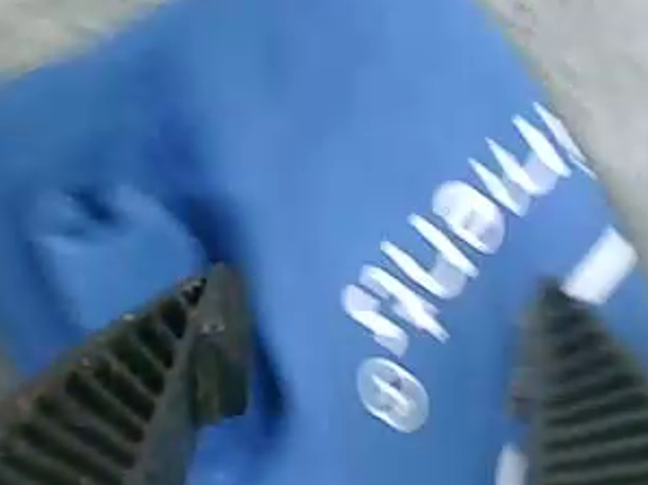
Input: Compute the depth of the point at [544, 133] in camera coordinates. (Unit: meters)
Output: Approx. 0.243m
Input: Compute the depth of the point at [183, 118] in camera coordinates. (Unit: meters)
Output: Approx. 0.230m
Input: Compute the depth of the point at [131, 438] in camera coordinates. (Unit: meters)
Output: Approx. 0.103m
